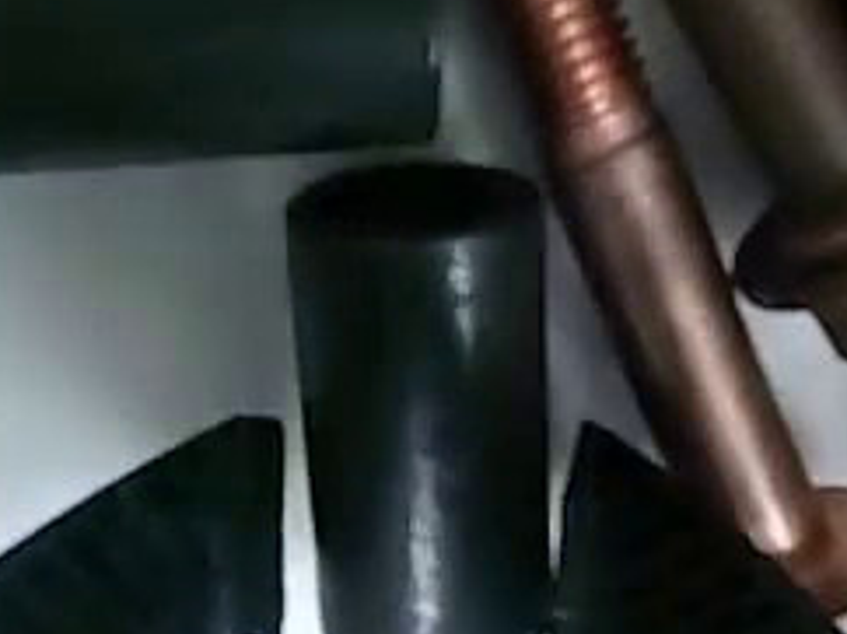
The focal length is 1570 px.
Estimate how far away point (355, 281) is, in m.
0.102
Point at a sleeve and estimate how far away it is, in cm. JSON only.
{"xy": [421, 411], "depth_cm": 10.5}
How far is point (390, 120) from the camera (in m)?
0.102
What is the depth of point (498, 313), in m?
0.104
